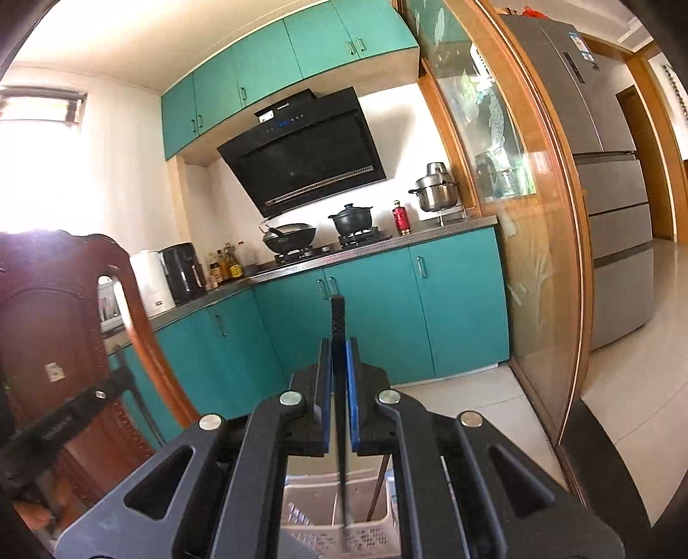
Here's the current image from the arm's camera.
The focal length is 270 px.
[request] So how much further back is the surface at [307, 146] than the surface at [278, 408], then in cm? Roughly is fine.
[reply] 133 cm
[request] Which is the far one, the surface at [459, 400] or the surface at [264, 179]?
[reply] The surface at [264, 179]
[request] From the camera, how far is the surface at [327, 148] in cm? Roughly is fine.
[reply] 141 cm
